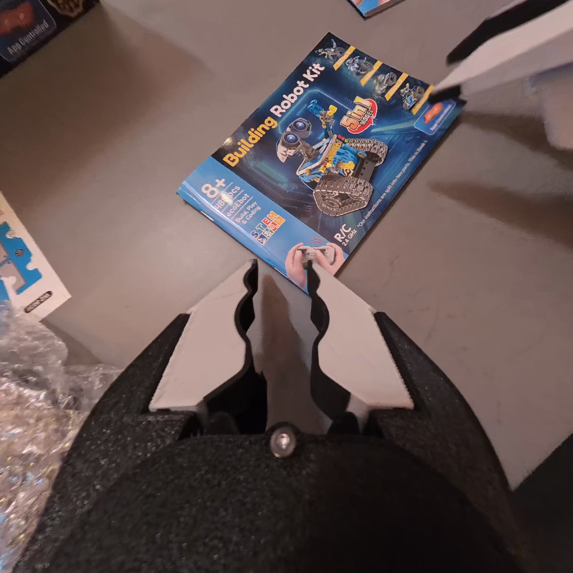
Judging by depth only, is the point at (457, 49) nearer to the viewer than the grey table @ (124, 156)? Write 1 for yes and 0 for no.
1

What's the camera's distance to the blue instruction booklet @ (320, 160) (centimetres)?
About 18.2 centimetres

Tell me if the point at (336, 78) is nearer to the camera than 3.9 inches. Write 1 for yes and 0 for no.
0

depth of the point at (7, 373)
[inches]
About 4.7 inches

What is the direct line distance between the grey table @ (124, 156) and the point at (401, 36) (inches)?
About 9.9 inches

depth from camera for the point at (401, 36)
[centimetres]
About 20.3 centimetres

